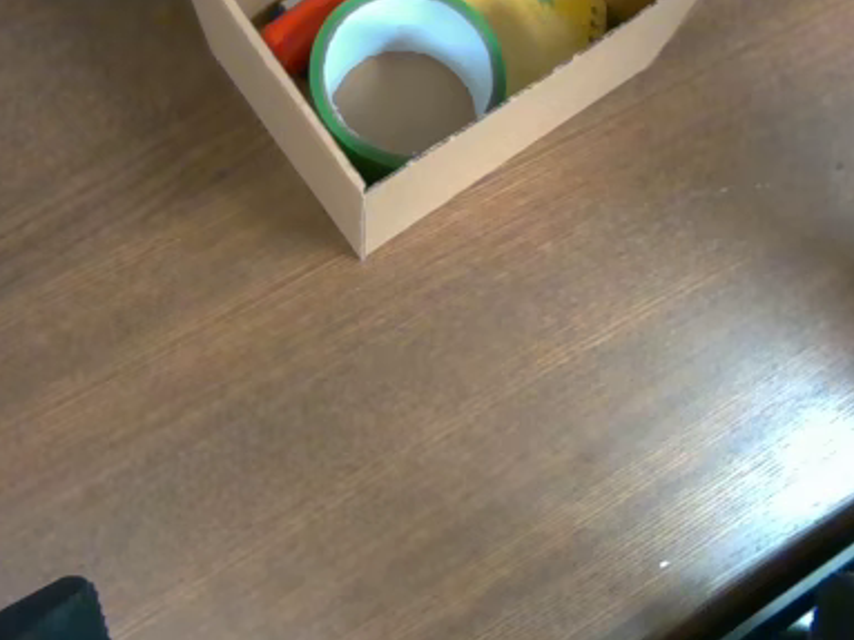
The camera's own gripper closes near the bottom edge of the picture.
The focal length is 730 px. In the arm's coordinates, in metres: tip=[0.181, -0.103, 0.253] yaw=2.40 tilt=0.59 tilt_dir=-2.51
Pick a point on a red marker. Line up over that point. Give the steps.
Red marker: pixel (311, 16)
Spot straight below the gripper: (397, 488)
Gap right in the picture ≈ -0.046 m
Gap up in the picture ≈ 0.222 m
Picture right, in the arm's axes = (cos(yaw), sin(yaw)) = (cos(2.40), sin(2.40)) = (-0.737, 0.675)
Picture up, in the arm's axes = (-sin(yaw), cos(yaw)) = (-0.675, -0.737)
Move = gap right × picture right + gap up × picture up = -0.046 × (-0.737, 0.675) + 0.222 × (-0.675, -0.737) = (-0.116, -0.195) m
New position = tip + move = (0.181, -0.103) + (-0.116, -0.195) = (0.065, -0.298) m
Distance to move = √((-0.116)² + (-0.195)²) = 0.227 m
Lined up already (within 0.02 m)? 0.227 ≥ 0.02, so no
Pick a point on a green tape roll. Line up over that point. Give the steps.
Green tape roll: pixel (413, 18)
Spot straight below the gripper: (397, 488)
Gap right in the picture ≈ 0.003 m
Gap up in the picture ≈ 0.226 m
Picture right, in the arm's axes = (cos(yaw), sin(yaw)) = (cos(2.40), sin(2.40)) = (-0.737, 0.675)
Picture up, in the arm's axes = (-sin(yaw), cos(yaw)) = (-0.675, -0.737)
Move = gap right × picture right + gap up × picture up = 0.003 × (-0.737, 0.675) + 0.226 × (-0.675, -0.737) = (-0.155, -0.165) m
New position = tip + move = (0.181, -0.103) + (-0.155, -0.165) = (0.026, -0.268) m
Distance to move = √((-0.155)² + (-0.165)²) = 0.226 m
Lined up already (within 0.02 m)? 0.226 ≥ 0.02, so no
